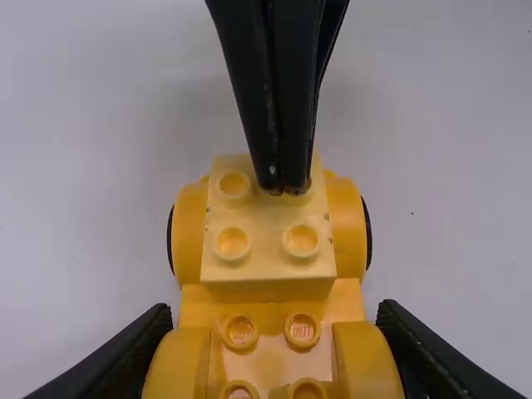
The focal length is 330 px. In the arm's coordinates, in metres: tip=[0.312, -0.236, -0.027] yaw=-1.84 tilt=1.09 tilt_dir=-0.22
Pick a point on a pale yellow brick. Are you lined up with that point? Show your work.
Pale yellow brick: pixel (271, 256)
Going straight down, the gripper lands at: (274, 320)
Error right in the image ≈ 0.001 m
Error up in the image ≈ 0.007 m
Image right, in the arm's axes = (cos(yaw), sin(yaw)) = (cos(-1.84), sin(-1.84)) = (-0.266, -0.964)
Image up, in the arm's axes = (-sin(yaw), cos(yaw)) = (0.964, -0.266)
Move = error right × image right + error up × image up = 0.001 × (-0.266, -0.964) + 0.007 × (0.964, -0.266) = (0.006, -0.003) m
Target = tip + move = (0.312, -0.236) + (0.006, -0.003) = (0.318, -0.239) m
Distance to move = √(0.006² + (-0.003)²) = 0.007 m
Lined up (within 0.02 m)? 0.007 < 0.02, so yes
